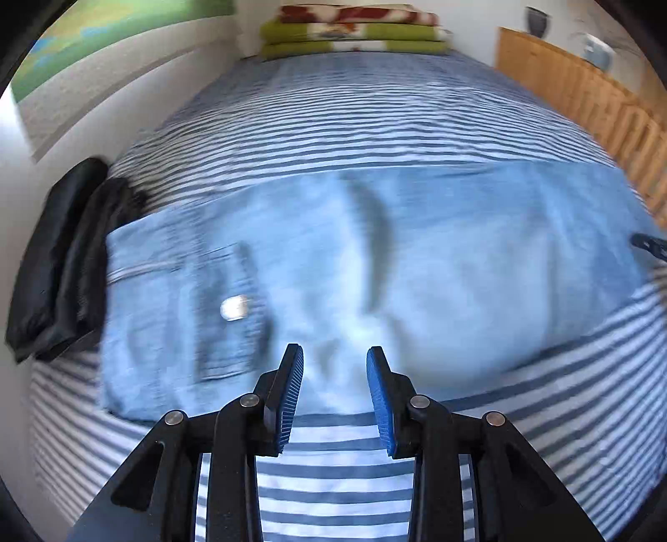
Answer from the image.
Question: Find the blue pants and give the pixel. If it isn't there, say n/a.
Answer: column 375, row 267

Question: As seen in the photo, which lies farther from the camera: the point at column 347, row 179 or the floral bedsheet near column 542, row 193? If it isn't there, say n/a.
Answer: n/a

